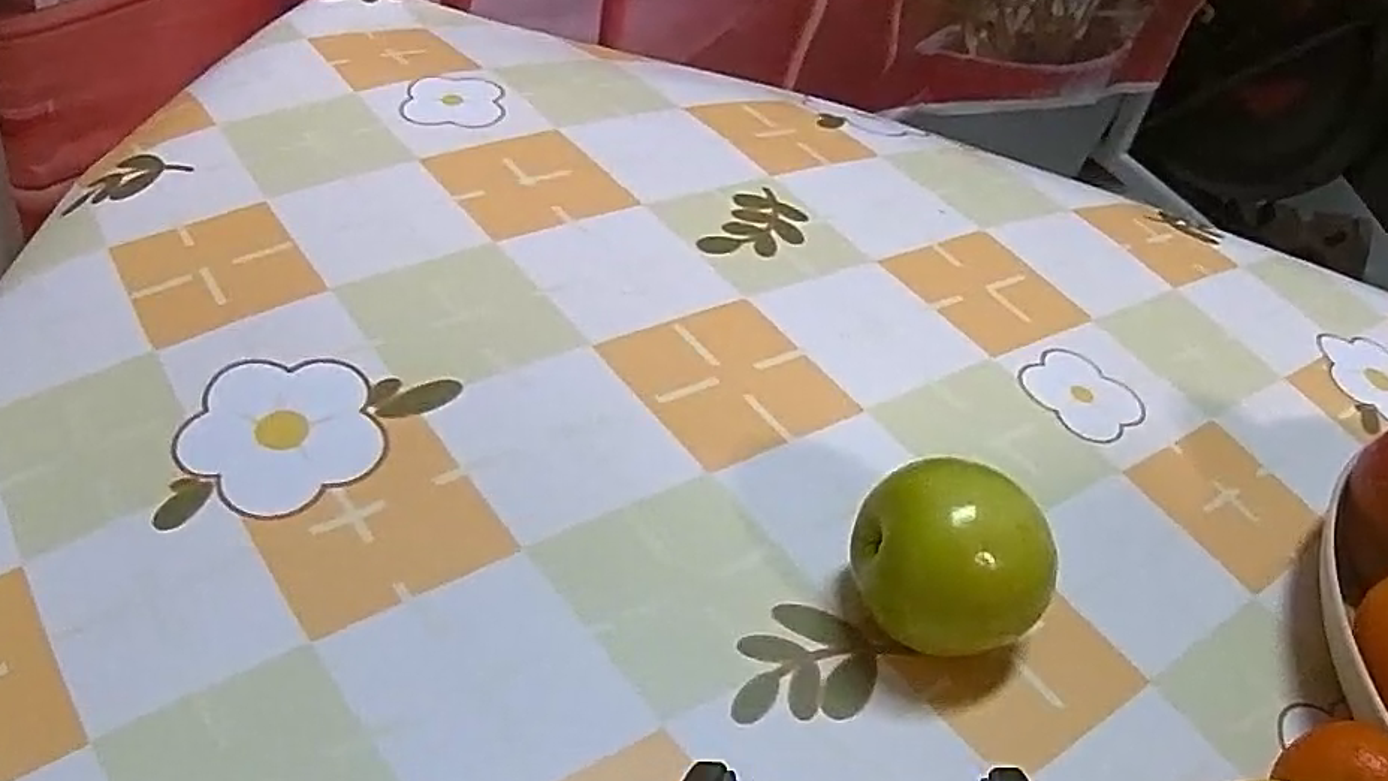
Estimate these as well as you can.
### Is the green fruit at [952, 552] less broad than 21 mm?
No.

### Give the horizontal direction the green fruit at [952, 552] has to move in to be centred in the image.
left

